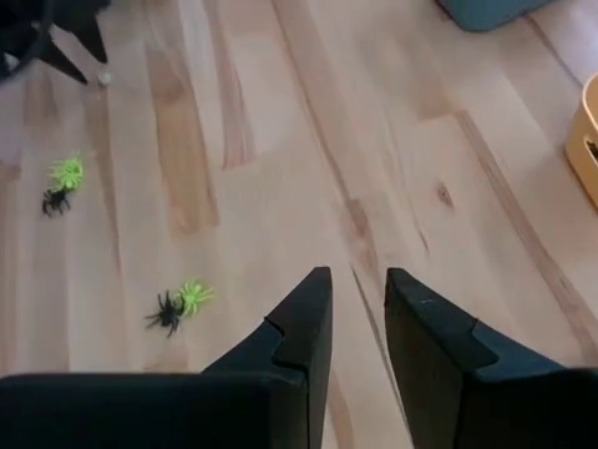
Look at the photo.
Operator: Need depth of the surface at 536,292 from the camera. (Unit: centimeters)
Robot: roughly 25.9 cm
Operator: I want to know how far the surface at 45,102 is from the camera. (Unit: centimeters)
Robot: roughly 42.4 cm
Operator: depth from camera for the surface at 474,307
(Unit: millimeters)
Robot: roughly 264 mm
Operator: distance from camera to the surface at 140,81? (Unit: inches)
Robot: roughly 16.1 in
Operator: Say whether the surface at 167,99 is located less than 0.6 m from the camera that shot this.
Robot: yes
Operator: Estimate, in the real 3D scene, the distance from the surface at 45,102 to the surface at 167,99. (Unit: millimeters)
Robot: roughly 135 mm
